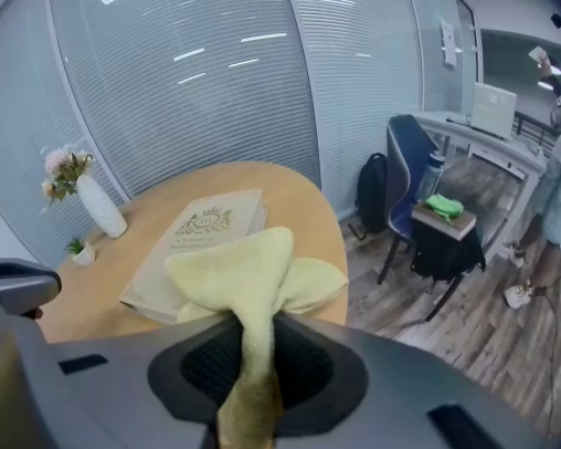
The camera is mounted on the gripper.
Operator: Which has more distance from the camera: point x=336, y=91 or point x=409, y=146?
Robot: point x=336, y=91
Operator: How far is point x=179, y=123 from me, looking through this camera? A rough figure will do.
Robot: approximately 60 centimeters
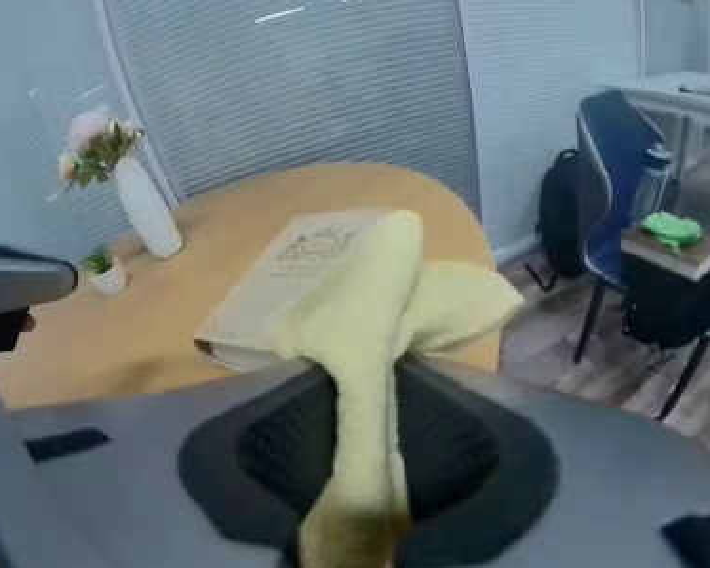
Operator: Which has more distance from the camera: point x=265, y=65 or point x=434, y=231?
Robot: point x=265, y=65
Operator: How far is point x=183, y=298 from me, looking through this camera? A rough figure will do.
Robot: approximately 40 centimeters
